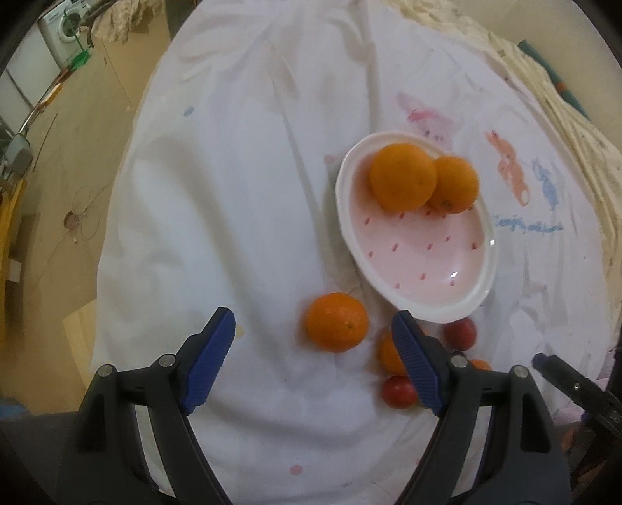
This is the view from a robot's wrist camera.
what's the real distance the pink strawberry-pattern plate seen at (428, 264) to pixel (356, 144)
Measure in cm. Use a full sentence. The distance separating the pink strawberry-pattern plate seen at (428, 264) and pixel (356, 144) is roughly 14 centimeters.
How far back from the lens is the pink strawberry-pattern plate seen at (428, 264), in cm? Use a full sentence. Looking through the camera, the pink strawberry-pattern plate seen at (428, 264) is about 22 centimeters away.
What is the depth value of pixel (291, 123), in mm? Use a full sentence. Relative to the camera, pixel (291, 123) sits at a depth of 206 millimeters.
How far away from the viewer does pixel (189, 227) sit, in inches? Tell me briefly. Pixel (189, 227) sits 6 inches from the camera.
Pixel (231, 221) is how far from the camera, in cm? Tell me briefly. The depth of pixel (231, 221) is 16 centimeters.
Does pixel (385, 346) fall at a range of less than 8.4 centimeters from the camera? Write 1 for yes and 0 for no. 0
